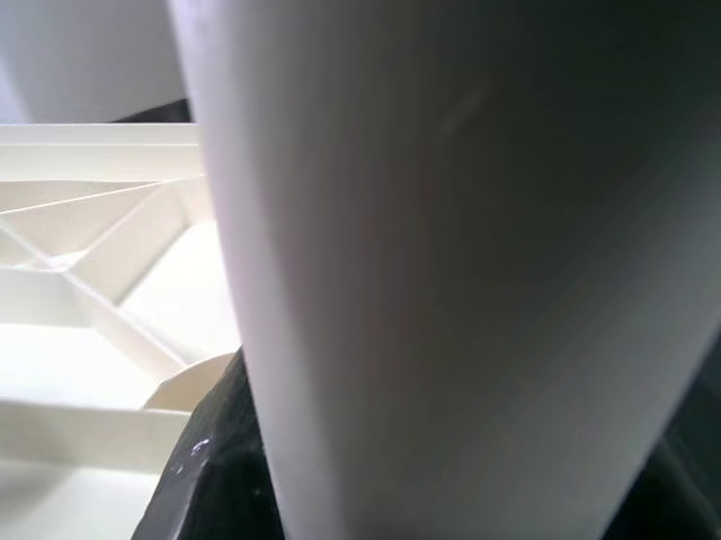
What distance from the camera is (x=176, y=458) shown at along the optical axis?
62 millimetres

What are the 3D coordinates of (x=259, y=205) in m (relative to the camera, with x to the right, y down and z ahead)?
(-0.011, -0.007, 0.051)

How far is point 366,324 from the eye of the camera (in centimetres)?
5.1

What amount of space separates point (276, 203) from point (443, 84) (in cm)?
2.1

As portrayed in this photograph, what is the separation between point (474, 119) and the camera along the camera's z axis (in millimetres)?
41

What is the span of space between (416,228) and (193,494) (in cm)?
4.3

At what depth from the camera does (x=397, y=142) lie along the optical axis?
0.043 m

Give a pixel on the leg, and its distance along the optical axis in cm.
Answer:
[451, 271], 4.7 cm

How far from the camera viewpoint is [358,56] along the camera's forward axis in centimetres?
4.1

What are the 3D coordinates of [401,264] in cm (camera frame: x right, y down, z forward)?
(0.4, 0.0, 4.7)

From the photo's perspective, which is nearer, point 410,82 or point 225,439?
point 410,82

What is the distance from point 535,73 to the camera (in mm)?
40

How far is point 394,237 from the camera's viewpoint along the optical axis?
0.153 feet

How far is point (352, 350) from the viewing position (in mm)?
52

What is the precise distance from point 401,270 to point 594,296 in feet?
0.067
